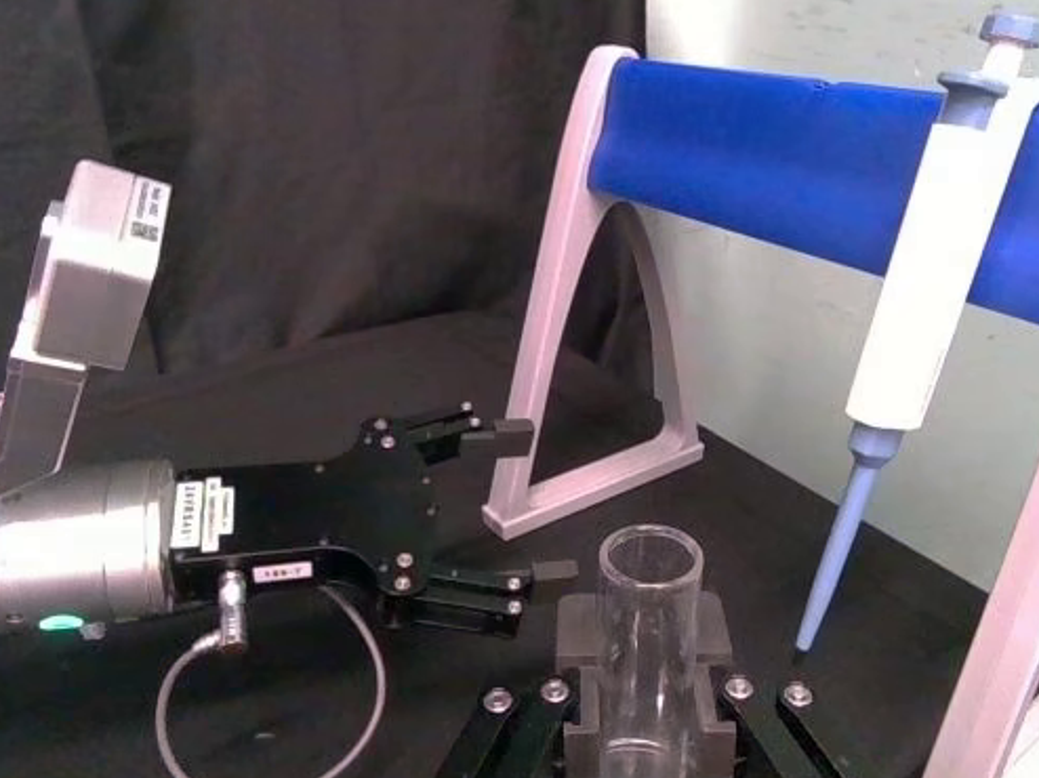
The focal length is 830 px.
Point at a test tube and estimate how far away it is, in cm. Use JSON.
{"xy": [650, 562], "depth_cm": 14.4}
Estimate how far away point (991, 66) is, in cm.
25.9
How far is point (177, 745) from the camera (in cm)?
35.6
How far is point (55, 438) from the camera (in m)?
0.24
